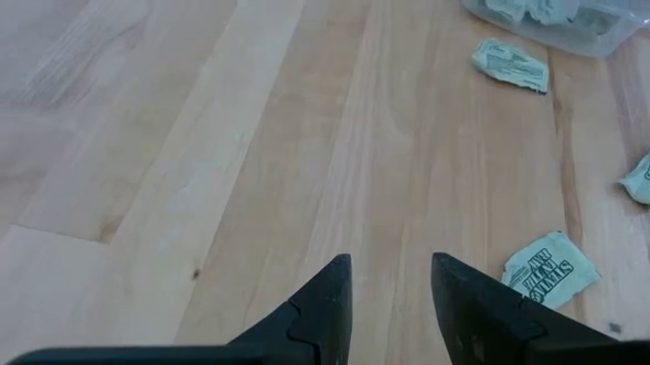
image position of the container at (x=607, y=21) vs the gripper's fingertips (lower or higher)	Higher.
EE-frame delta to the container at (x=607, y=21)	17 cm right, 9 cm up and 19 cm forward.
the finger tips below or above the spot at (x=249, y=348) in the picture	Above.
